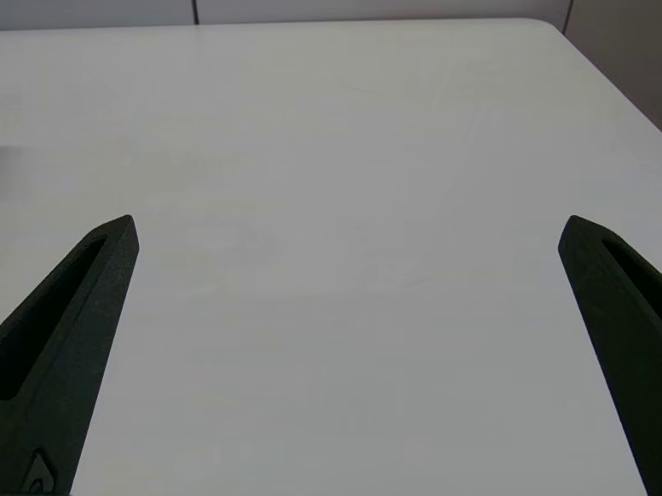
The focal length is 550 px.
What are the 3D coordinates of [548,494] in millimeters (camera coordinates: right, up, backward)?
(94, -108, -244)

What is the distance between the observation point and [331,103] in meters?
0.49

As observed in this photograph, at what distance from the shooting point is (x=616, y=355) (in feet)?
0.36

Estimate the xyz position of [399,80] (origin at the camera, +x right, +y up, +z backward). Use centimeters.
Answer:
(6.3, 15.7, -52.3)

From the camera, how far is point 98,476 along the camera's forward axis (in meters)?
0.24

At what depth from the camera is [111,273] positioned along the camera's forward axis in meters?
0.11

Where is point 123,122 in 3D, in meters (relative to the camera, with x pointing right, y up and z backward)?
(-0.180, 0.108, -0.466)

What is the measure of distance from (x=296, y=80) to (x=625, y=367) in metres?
0.47

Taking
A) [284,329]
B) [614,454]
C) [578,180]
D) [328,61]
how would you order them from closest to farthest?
[614,454] → [284,329] → [578,180] → [328,61]

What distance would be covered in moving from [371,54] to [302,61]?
0.07 meters

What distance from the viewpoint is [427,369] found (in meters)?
0.29

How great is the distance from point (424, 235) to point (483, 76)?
242mm

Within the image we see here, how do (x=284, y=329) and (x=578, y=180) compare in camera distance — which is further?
(x=578, y=180)

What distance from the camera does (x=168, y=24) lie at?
0.63 metres

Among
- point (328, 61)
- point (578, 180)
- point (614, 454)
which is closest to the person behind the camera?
point (614, 454)

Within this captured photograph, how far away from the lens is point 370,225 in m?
0.37

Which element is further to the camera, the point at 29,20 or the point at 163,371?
the point at 29,20

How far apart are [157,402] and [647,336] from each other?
0.23 meters

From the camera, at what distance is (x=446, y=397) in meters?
0.28

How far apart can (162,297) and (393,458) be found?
0.16 metres

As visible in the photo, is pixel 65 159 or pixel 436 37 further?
pixel 436 37

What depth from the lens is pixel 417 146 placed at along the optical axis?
436mm

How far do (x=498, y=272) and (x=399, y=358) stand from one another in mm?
90
